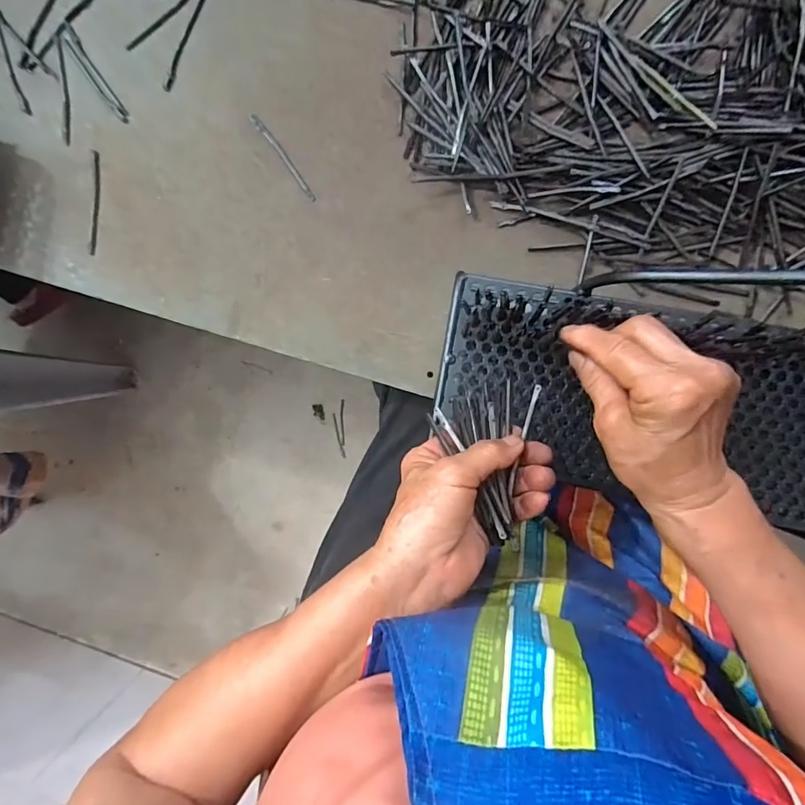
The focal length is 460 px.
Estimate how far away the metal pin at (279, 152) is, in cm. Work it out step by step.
Edge pixels: (251, 114), (316, 200)
Actual span ≈ 10.2 cm
Apparent span = √((316 − 251)² + (200 − 114)²) = 108 px
Depth = focal length × actual span ÷ apparent span = 460 × 10.2 ÷ 108 = 43.4 cm
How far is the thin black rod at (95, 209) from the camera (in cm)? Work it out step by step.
Edge pixels: (97, 151), (93, 256)
Actual span ≈ 10.3 cm
Apparent span = √((97 − 93)² + (256 − 151)²) = 105 px
Depth = focal length × actual span ÷ apparent span = 460 × 10.3 ÷ 105 = 45.1 cm
